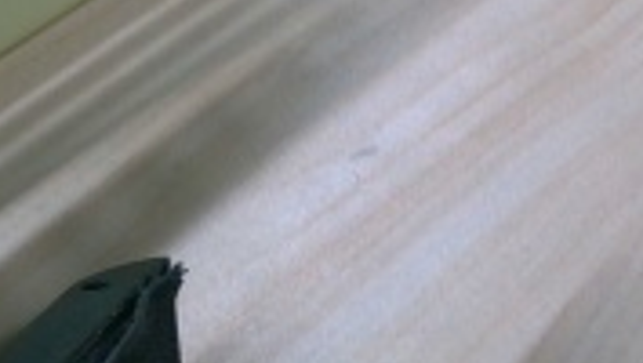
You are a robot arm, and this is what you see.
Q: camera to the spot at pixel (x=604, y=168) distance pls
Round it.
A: 13 cm
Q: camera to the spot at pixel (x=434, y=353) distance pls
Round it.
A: 11 cm
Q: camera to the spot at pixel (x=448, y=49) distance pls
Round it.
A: 14 cm
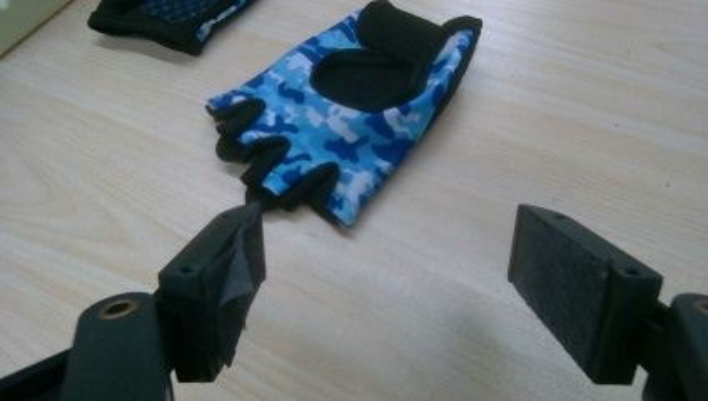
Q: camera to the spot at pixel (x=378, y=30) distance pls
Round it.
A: 17 cm
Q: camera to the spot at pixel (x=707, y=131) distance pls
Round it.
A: 15 cm
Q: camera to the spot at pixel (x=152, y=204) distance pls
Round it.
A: 15 cm
